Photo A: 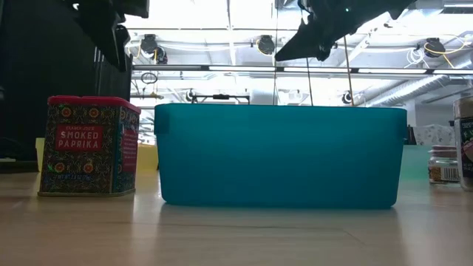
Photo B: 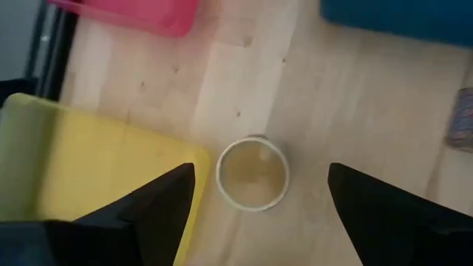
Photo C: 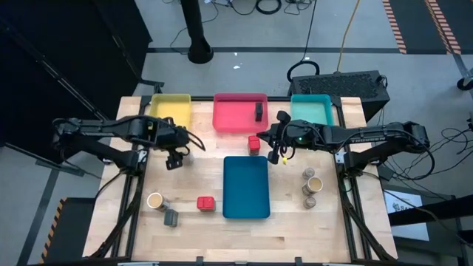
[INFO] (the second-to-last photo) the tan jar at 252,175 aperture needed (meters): 0.056
